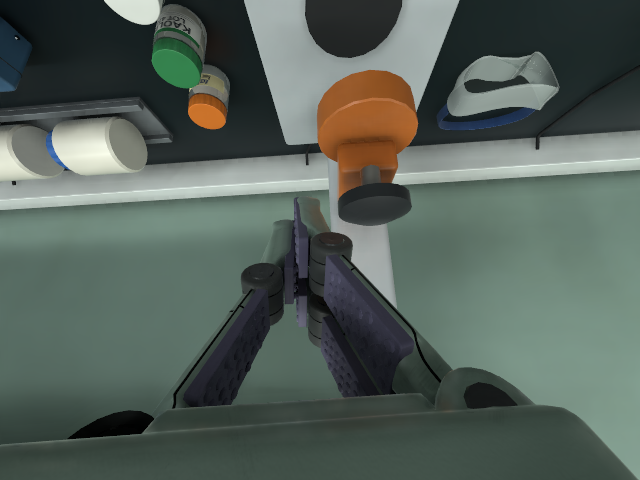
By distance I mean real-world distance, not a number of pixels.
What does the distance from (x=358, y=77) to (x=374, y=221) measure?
10.7cm

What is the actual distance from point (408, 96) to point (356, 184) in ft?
0.26

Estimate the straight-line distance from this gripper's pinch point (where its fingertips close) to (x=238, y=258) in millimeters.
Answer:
522

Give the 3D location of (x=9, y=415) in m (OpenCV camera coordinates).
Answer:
(-0.665, 0.376, 0.548)

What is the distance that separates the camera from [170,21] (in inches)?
12.20

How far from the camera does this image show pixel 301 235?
0.306 feet

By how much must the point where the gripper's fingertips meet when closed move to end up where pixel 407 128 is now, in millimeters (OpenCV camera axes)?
(84, -95, 79)

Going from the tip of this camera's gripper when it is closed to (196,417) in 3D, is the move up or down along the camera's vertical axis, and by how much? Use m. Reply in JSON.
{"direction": "down", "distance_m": 0.023}

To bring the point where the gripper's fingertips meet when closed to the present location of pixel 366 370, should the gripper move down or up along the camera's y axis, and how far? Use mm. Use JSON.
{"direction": "down", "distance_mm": 34}

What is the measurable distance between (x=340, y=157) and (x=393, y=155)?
0.04 metres

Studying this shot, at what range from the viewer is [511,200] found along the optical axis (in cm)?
61.4

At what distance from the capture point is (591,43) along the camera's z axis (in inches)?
15.36

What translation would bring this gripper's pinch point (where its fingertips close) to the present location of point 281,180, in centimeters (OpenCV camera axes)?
(-7.9, -14.5, 47.6)

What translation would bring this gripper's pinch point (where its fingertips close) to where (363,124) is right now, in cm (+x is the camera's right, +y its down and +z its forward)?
(4.7, -9.6, 7.3)

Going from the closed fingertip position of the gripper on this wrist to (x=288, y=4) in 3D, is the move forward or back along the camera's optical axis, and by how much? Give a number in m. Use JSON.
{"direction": "forward", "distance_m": 0.130}

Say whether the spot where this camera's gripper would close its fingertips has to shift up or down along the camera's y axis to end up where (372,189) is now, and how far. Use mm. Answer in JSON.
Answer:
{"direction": "up", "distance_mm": 39}

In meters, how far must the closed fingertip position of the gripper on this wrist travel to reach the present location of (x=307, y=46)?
0.29

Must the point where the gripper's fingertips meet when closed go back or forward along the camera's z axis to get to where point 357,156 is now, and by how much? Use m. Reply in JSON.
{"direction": "forward", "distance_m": 0.085}

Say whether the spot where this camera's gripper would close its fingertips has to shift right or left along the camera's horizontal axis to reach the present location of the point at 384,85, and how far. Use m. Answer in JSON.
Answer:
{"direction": "right", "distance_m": 0.059}

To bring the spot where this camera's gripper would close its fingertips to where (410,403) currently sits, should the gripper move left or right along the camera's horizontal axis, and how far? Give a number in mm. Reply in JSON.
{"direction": "right", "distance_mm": 27}
